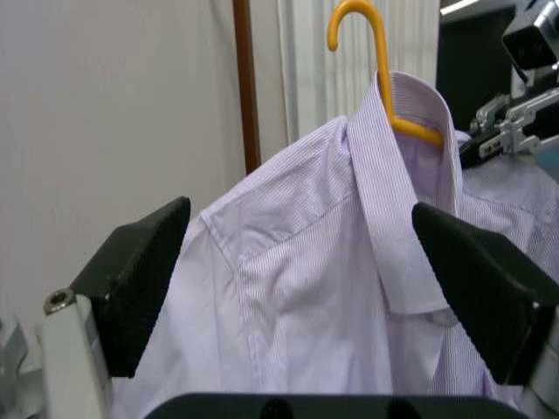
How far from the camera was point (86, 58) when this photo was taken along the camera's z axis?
0.485 m

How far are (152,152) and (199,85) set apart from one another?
21.2 centimetres

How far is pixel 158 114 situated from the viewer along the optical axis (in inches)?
24.41

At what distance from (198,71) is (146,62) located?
0.164m

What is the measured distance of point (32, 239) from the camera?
0.416m

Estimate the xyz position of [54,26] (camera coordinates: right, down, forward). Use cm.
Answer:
(-35.2, -21.8, 44.1)

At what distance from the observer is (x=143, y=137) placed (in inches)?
23.16

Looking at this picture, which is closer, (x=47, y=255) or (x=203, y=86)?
(x=47, y=255)

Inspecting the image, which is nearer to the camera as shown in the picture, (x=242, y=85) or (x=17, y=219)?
(x=17, y=219)

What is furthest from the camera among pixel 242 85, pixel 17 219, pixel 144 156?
pixel 242 85

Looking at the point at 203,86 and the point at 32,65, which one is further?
the point at 203,86

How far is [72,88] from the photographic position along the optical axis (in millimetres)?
464

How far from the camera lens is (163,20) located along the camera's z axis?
0.638 m

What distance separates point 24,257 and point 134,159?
0.722 feet

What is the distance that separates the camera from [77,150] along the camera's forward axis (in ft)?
1.546

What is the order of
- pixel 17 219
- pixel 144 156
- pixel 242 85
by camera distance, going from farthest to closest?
pixel 242 85, pixel 144 156, pixel 17 219

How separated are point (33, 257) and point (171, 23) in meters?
0.466

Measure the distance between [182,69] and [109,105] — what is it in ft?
0.713

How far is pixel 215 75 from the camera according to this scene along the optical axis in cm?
79.7

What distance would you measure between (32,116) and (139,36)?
247 millimetres

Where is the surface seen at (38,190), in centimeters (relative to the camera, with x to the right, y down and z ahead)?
(-36.0, -2.3, 42.2)

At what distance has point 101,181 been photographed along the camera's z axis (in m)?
0.508

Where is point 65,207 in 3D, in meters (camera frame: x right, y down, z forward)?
(-0.344, -0.005, 0.455)
